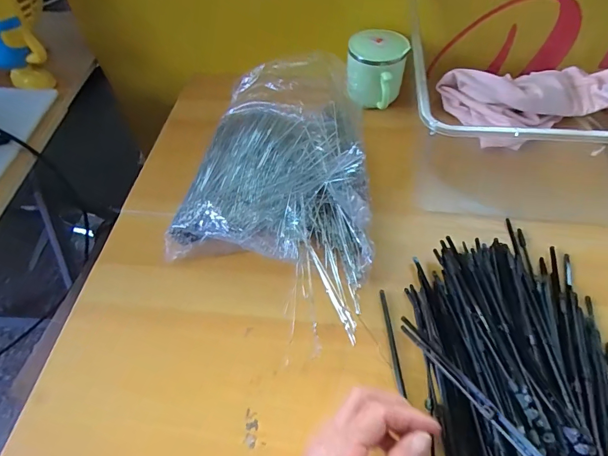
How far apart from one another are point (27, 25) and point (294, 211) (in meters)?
0.48

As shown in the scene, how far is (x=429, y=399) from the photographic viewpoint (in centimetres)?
31.7

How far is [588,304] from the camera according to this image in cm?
37.0

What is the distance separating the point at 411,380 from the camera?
33.3cm

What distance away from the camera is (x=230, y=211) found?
39.7 centimetres

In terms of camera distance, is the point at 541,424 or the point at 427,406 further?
the point at 427,406

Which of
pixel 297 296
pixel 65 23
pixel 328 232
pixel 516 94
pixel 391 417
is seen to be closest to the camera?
pixel 391 417

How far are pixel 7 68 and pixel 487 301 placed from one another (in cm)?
74.8

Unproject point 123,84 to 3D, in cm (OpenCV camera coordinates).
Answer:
(-30.6, -24.3, 64.9)

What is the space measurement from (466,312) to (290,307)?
15.7 centimetres

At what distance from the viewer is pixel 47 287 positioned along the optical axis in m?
0.98

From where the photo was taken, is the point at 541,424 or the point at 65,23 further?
the point at 65,23

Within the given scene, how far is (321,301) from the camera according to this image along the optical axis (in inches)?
14.27

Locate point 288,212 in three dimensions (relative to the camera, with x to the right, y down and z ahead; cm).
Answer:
(-1.6, -1.6, 39.7)

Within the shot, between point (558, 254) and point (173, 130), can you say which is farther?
point (173, 130)

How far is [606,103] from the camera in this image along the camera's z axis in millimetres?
493

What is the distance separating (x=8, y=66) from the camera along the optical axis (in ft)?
1.95

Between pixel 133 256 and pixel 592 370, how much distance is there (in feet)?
1.59

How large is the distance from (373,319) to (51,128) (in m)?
0.54

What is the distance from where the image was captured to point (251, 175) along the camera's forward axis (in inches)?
16.61

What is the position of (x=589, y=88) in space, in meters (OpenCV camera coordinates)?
(0.373, -0.182, 0.501)

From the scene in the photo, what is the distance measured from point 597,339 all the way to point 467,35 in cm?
42.2

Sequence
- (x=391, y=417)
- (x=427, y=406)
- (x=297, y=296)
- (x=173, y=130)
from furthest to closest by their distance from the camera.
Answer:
(x=173, y=130)
(x=297, y=296)
(x=427, y=406)
(x=391, y=417)
